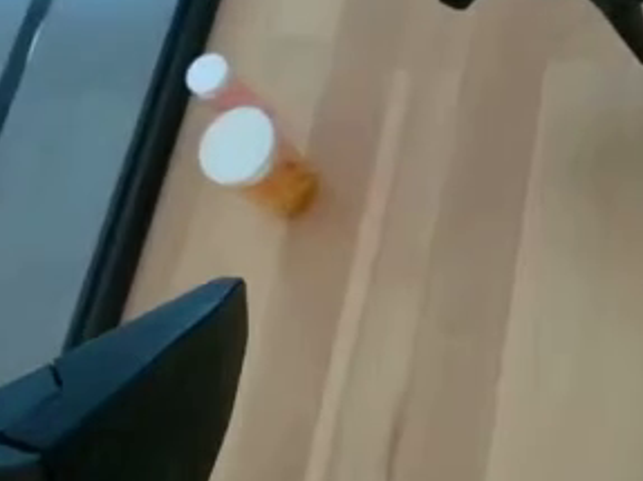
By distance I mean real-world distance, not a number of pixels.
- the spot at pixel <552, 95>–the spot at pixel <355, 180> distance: 0.126m
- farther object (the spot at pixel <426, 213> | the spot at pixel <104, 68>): the spot at pixel <104, 68>
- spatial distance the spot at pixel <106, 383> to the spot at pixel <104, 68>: 1.859m
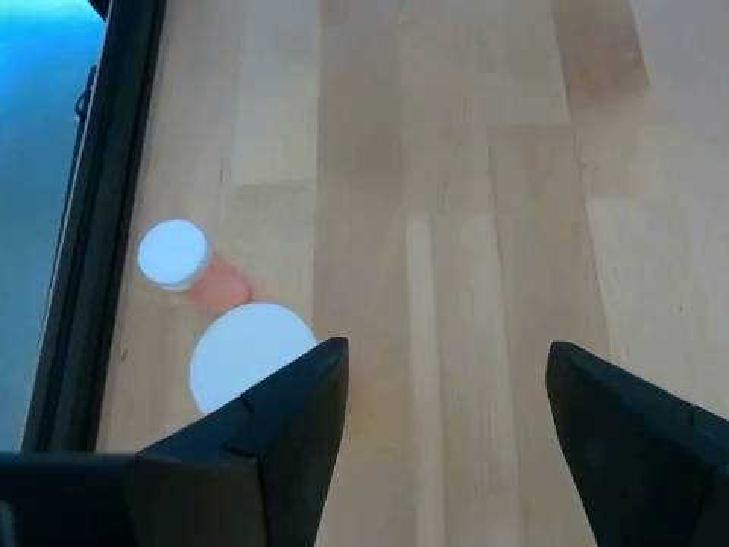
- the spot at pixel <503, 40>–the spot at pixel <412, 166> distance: 0.101m
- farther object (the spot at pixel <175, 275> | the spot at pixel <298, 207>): the spot at pixel <298, 207>
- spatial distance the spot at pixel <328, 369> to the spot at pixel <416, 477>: 0.149m
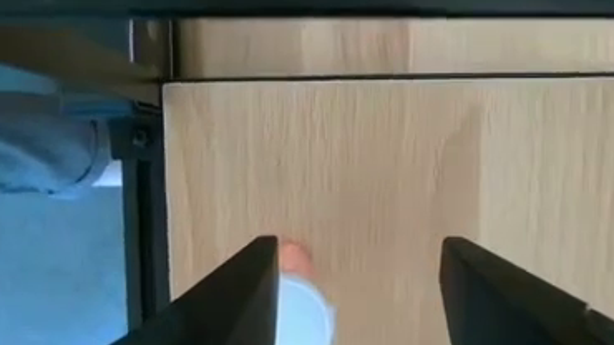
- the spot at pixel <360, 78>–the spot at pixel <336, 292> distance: 0.076m
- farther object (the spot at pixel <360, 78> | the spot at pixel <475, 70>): the spot at pixel <475, 70>
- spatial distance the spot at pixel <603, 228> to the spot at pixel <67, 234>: 0.965m
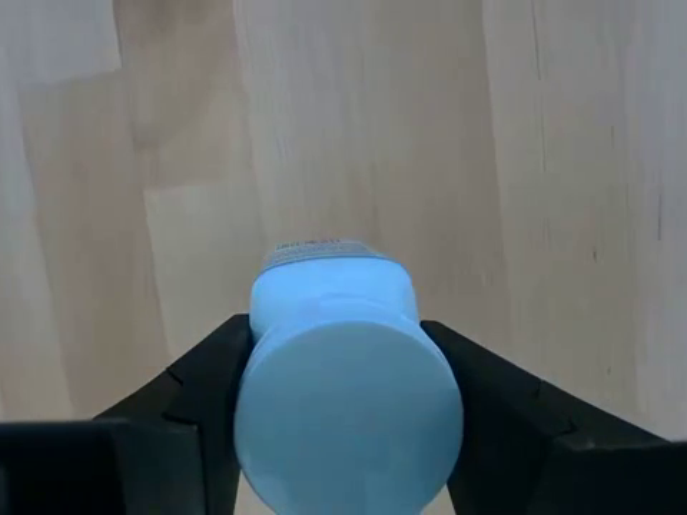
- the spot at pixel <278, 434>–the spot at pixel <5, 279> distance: 0.175m
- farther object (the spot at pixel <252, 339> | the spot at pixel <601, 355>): the spot at pixel <601, 355>
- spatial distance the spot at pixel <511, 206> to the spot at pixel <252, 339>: 0.129m
